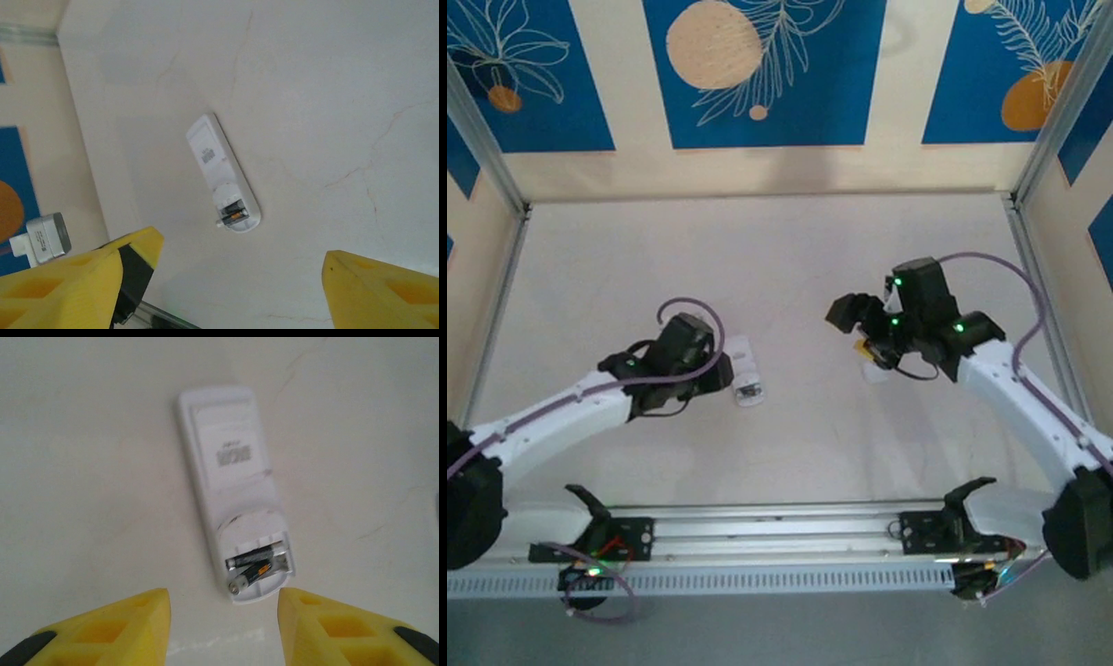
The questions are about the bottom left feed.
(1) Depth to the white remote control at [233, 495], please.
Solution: It's about 6.9 inches away.
